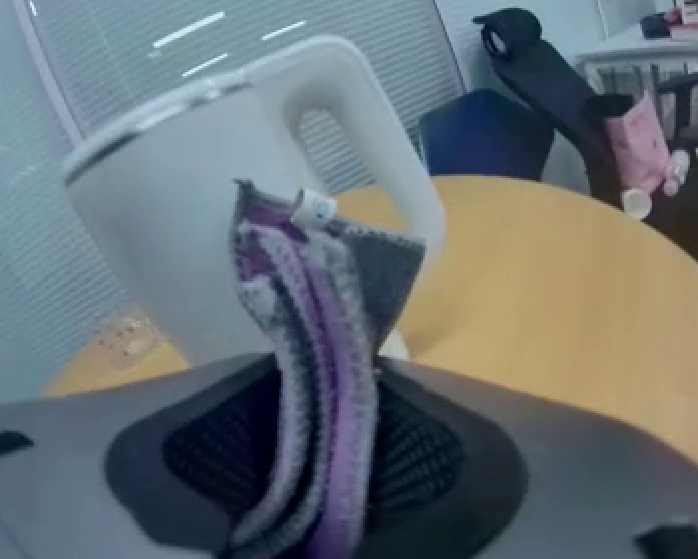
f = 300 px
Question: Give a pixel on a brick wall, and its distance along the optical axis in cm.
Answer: Not in frame.

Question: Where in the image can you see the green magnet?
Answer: No green magnet in this image.

